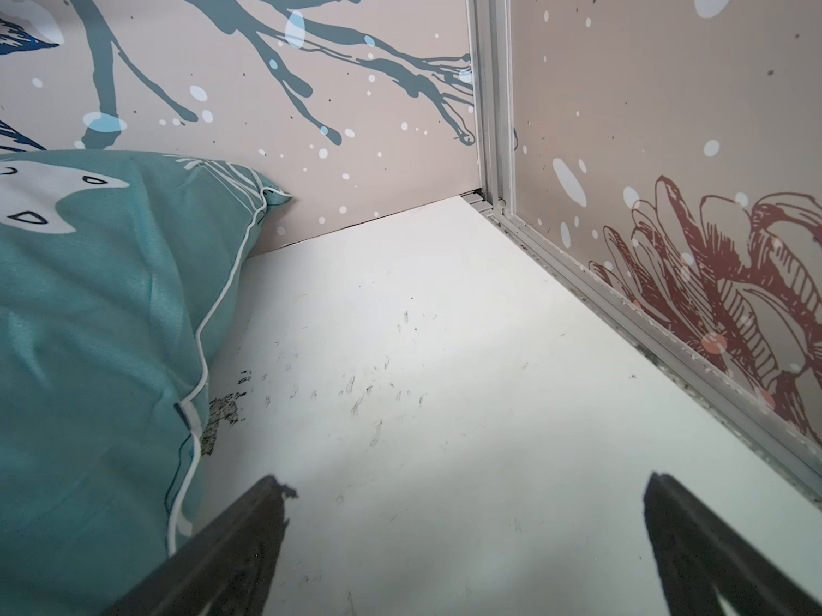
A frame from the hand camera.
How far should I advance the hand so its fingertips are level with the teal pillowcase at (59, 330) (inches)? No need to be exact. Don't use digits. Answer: Two inches.
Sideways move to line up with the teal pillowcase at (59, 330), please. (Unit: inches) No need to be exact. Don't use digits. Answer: Left six inches.
